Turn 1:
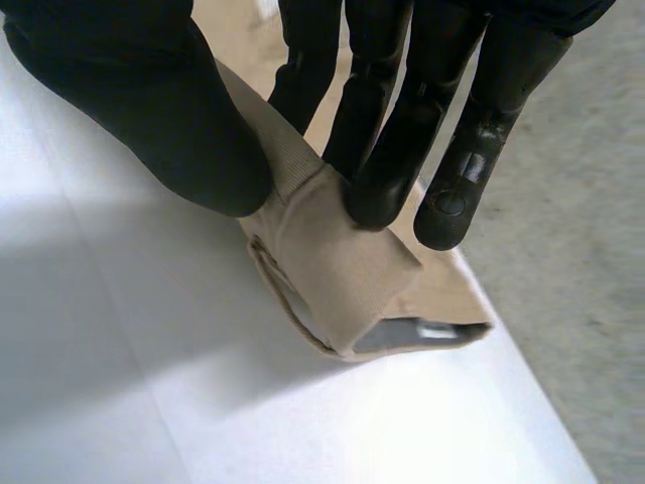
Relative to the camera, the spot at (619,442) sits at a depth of 54.3 cm.
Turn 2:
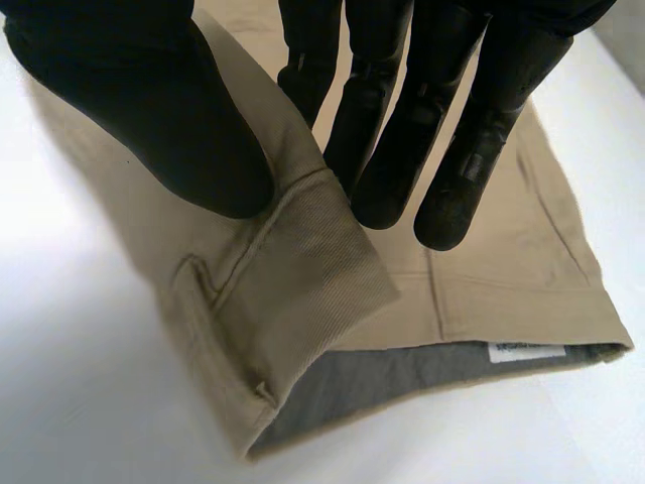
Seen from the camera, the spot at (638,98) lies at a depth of 58.5 cm.
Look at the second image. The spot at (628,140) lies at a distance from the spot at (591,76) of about 10.3 cm.
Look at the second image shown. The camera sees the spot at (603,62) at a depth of 58.9 cm.
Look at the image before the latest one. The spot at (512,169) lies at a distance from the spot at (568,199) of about 8.5 cm.
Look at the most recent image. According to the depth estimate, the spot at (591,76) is 54.8 cm from the camera.
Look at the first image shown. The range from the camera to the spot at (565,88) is 52.5 cm.
